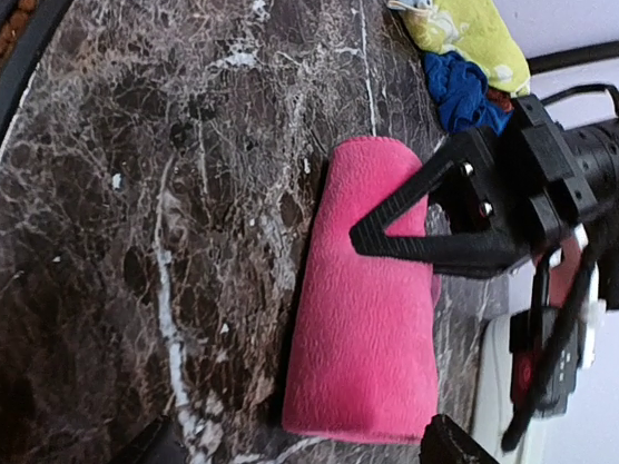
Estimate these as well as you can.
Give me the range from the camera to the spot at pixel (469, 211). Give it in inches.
7 in

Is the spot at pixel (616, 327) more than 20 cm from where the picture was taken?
yep

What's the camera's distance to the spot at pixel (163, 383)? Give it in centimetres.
12 cm

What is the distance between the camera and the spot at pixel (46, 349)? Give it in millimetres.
92 mm

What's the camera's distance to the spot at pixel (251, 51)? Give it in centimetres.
18 cm

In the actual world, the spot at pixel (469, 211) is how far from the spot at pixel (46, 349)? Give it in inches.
7 in

